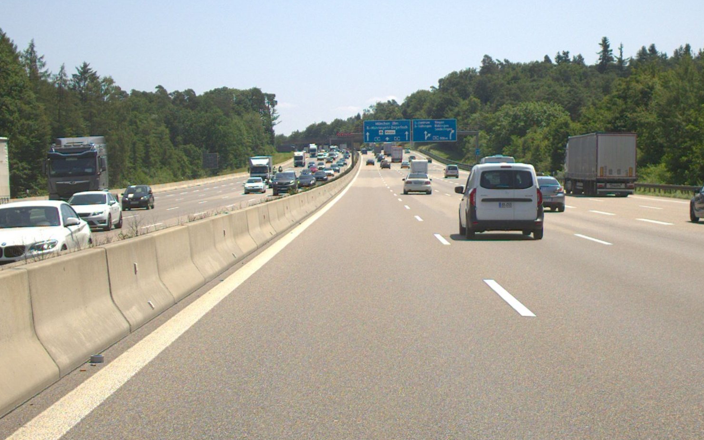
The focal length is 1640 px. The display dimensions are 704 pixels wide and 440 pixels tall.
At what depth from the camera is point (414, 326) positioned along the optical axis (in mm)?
16420

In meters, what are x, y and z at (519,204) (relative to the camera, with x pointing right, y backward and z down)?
(3.75, -36.59, -0.34)

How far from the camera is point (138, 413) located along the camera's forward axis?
1043cm

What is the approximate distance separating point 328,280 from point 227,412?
12767 mm

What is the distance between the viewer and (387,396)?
11.3 metres

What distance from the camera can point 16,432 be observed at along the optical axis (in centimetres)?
966

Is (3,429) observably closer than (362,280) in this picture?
Yes

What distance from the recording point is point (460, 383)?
1195cm

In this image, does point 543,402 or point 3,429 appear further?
point 543,402

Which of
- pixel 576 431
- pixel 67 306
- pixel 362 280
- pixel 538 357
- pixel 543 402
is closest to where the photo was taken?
pixel 576 431

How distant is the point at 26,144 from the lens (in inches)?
2996

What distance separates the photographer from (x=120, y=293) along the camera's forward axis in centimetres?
1539

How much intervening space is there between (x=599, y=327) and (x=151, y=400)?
6.59 meters

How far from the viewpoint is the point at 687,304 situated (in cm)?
1912

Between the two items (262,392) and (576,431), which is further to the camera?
(262,392)

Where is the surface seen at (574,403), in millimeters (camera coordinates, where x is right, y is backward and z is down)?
(1493, -10976, 1221)

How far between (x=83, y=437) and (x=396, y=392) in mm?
2683

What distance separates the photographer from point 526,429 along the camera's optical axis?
993 centimetres

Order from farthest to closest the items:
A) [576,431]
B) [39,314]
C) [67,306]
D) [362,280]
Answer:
[362,280]
[67,306]
[39,314]
[576,431]

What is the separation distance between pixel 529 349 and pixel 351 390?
311cm

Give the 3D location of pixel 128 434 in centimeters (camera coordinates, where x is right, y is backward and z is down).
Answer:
(-132, -967, 125)

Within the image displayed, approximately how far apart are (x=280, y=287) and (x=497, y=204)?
15542 millimetres

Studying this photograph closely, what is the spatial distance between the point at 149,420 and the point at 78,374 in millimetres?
2216
